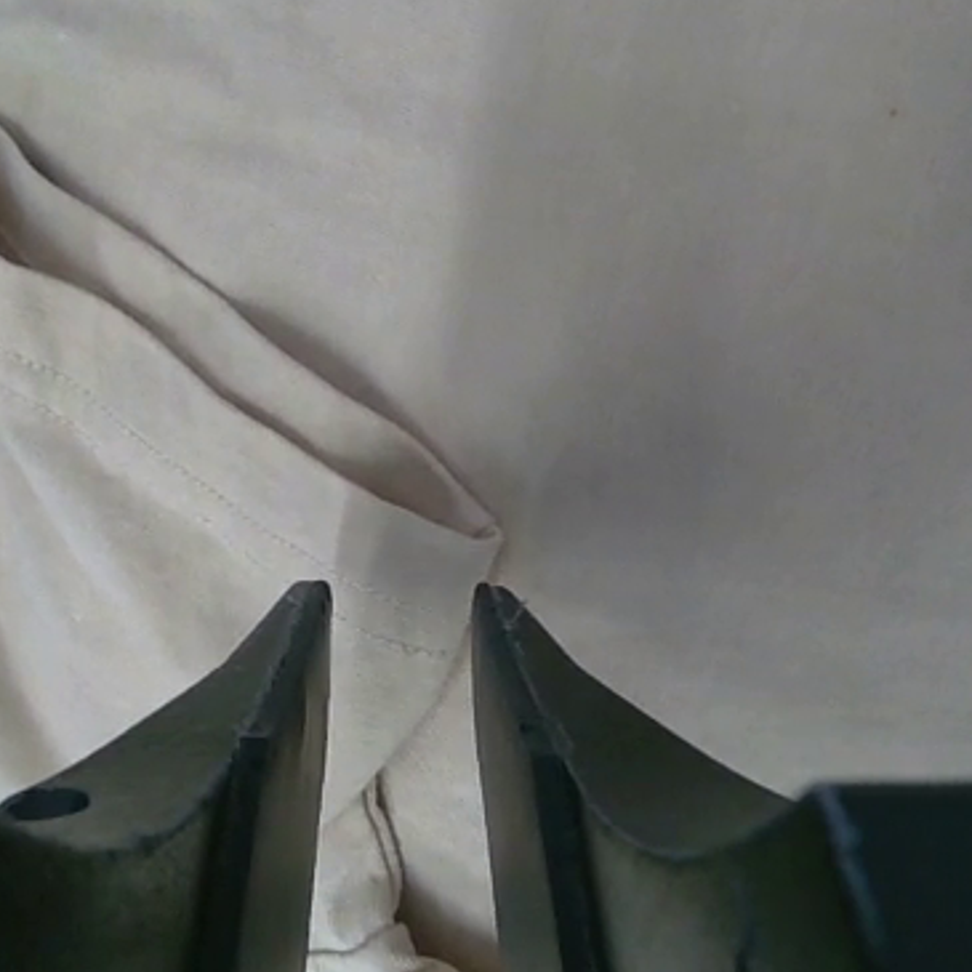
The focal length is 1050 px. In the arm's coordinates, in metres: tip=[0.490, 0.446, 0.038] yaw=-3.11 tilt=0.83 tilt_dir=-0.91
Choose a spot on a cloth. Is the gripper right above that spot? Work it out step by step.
Cloth: at (699, 230)
Spot straight below the gripper: (435, 589)
Error right in the image ≈ 0.035 m
Error up in the image ≈ 0.052 m
Image right, in the arm's axes = (cos(yaw), sin(yaw)) = (cos(-3.11), sin(-3.11)) = (-1.000, -0.032)
Image up, in the arm's axes = (-sin(yaw), cos(yaw)) = (0.032, -1.000)
Move = error right × image right + error up × image up = 0.035 × (-1.000, -0.032) + 0.052 × (0.032, -1.000) = (-0.033, -0.053) m
Goal = tip + move = (0.490, 0.446) + (-0.033, -0.053) = (0.457, 0.393) m
Distance to move = √((-0.033)² + (-0.053)²) = 0.062 m
Lined up (within 0.02 m)? 0.062 ≥ 0.02, so no
